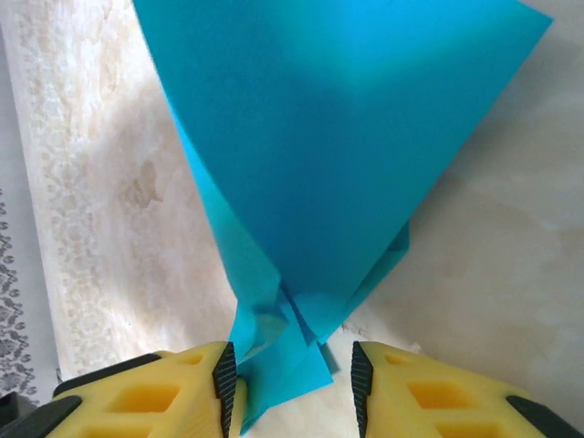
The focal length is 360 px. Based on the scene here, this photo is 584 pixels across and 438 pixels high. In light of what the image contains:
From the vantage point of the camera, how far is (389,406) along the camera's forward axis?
0.064 meters

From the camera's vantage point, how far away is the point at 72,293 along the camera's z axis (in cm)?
44.9

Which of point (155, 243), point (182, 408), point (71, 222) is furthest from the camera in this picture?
point (71, 222)

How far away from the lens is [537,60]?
69 mm

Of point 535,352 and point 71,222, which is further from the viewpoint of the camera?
point 71,222

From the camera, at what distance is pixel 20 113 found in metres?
0.565

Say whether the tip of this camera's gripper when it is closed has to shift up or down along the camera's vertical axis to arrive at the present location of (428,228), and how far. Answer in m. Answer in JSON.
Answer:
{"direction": "up", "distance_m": 0.034}

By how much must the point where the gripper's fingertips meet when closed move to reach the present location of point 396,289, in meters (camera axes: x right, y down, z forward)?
(0.028, -0.017, 0.007)

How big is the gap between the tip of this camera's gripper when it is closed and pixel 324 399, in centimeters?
4.6

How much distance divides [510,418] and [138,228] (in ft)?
0.768

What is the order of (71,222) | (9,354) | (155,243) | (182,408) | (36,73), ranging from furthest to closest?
(9,354) → (36,73) → (71,222) → (155,243) → (182,408)

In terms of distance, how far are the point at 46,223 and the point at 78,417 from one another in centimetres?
57.1

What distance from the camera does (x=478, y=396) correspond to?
0.063 m

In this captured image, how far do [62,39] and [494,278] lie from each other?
1.291 feet

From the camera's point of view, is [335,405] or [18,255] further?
[18,255]

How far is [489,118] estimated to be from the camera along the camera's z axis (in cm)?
7.7

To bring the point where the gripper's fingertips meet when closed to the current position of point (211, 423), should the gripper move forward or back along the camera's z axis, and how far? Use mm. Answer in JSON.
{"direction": "back", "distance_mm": 17}

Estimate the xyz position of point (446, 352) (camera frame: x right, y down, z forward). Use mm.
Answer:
(40, 33, 92)

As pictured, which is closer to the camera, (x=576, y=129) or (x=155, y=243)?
(x=576, y=129)

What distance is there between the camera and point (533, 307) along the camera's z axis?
0.248 feet

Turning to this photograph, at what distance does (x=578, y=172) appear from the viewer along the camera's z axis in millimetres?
67

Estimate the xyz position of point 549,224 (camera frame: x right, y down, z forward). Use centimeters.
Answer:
(5.2, 0.0, 7.1)

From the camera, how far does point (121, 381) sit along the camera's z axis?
0.070 meters

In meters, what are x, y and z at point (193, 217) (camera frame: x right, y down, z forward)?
(-0.050, -0.003, 0.182)

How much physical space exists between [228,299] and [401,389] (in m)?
0.114
